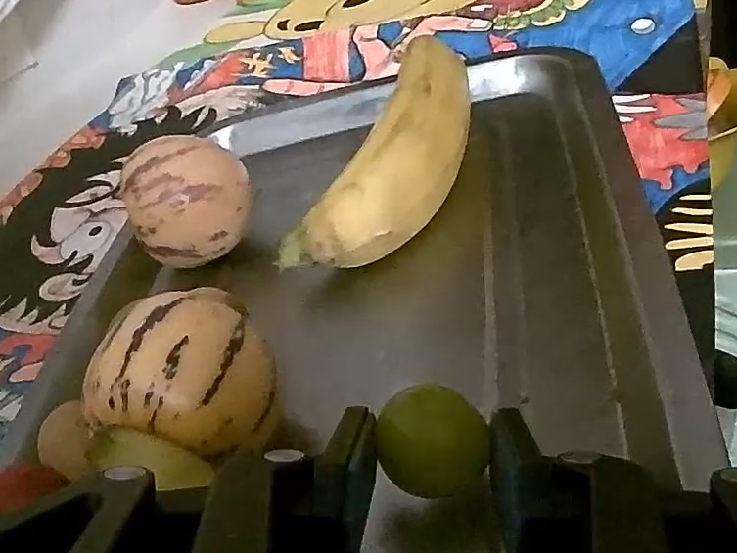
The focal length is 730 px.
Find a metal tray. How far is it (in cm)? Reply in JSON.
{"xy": [534, 295], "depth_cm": 21.7}
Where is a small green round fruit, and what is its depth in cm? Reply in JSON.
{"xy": [432, 436], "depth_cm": 13.4}
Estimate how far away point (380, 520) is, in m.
0.17
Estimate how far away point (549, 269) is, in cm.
22.4
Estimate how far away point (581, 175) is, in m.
0.25
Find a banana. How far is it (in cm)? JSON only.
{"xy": [388, 193], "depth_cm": 24.1}
